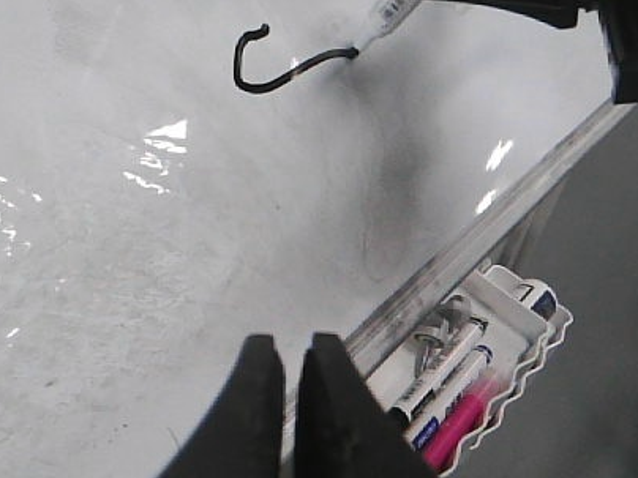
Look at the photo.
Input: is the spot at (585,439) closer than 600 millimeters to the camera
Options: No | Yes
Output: No
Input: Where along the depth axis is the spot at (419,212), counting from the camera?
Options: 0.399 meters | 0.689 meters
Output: 0.399 meters
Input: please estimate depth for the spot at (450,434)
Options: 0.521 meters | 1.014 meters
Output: 0.521 meters
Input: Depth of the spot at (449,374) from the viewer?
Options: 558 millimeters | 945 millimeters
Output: 558 millimeters
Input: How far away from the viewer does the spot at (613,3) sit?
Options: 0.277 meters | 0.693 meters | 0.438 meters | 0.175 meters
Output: 0.277 meters
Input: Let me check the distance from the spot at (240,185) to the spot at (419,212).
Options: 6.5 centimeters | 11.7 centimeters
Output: 11.7 centimeters
